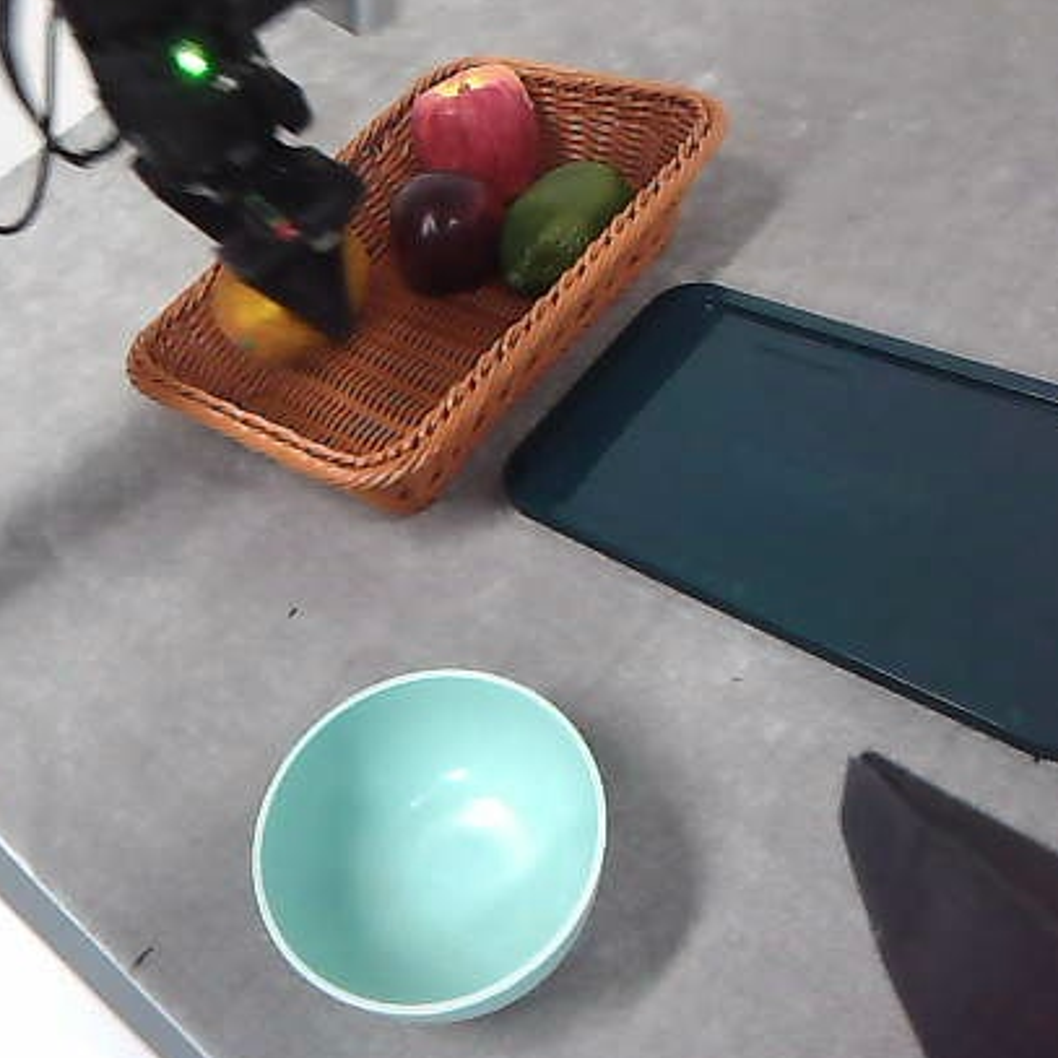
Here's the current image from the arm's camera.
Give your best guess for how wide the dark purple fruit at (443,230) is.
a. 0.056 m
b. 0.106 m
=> a
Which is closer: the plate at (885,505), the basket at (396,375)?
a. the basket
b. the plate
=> b
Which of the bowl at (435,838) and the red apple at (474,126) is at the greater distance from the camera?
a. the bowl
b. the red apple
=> b
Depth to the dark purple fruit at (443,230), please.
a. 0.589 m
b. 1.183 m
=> a
